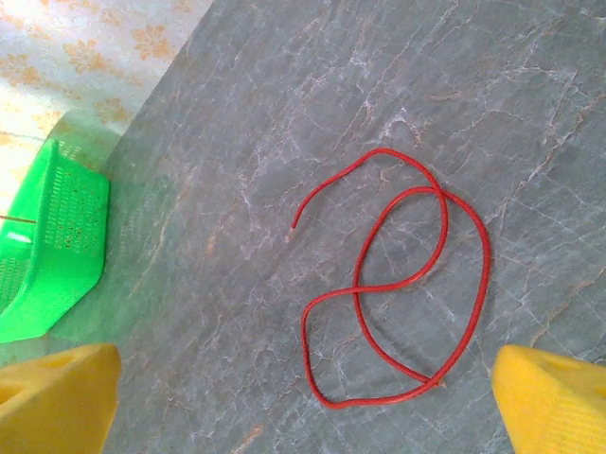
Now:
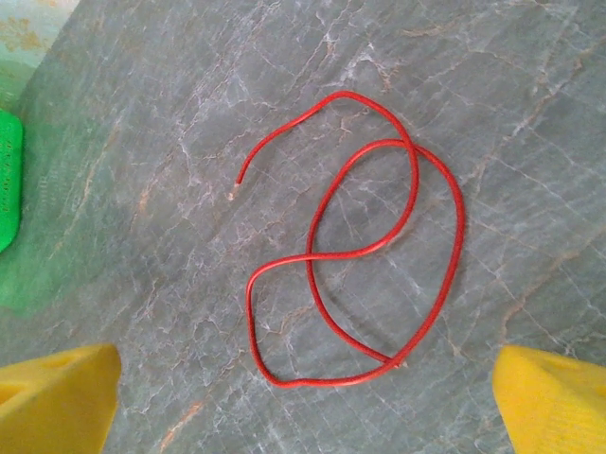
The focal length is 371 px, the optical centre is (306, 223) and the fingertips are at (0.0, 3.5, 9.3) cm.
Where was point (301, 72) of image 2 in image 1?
[345, 132]
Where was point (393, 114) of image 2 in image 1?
[424, 166]
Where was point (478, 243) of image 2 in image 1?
[504, 274]
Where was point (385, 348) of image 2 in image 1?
[426, 370]
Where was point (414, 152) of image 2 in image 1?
[443, 197]
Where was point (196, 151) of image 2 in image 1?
[256, 201]
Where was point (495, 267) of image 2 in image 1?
[520, 295]
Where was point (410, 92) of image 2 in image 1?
[438, 146]
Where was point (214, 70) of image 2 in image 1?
[271, 133]
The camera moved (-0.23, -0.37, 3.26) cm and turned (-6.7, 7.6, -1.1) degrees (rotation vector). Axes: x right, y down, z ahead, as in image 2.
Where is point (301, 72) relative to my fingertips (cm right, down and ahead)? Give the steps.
Same point in image 1: (345, 132)
Lens distortion: small, but the shift is too small to rely on once the turn is undone
Depth by eye: about 22.3 cm
Right of the camera = (x - centre x) * depth / focal length = (301 - 306) * 22.3 / 371 = -0.3 cm
Down from the camera = (y - centre y) * depth / focal length = (72 - 223) * 22.3 / 371 = -9.1 cm
From the fingertips = (right, down, depth) - fingertips = (-0.3, -9.1, 22.3) - (0.0, 3.5, 9.3) = (-0.3, -12.6, 13.0) cm
If I closed now, would that point be between the fingertips? no
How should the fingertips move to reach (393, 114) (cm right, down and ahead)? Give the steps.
Same point in image 1: (424, 166)
Lens distortion: small
Without the rotation = (424, 166) rotated by (6.7, -7.6, 1.1) degrees = (375, 125)
Parallax in x = 375 - 393 = -18 px
Pixels from centre = 375 - 306 = 69 px
Depth = (focal length * move right - pixels from centre * move ahead) / parallax = (371 * (-0.23) - 69 * 3.26) / (-18) = (-85.33 - 224.94) / (-18) = -310.27 / (-18) = 17.2 cm
Right of the camera = (x - centre x) * depth / focal length = (393 - 306) * 17.2 / 371 = 4.0 cm
Down from the camera = (y - centre y) * depth / focal length = (114 - 223) * 17.2 / 371 = -5.1 cm
From the fingertips = (right, down, depth) - fingertips = (4.0, -5.1, 17.2) - (0.0, 3.5, 9.3) = (4.0, -8.6, 7.9) cm
If I closed now, would that point be between the fingertips? no
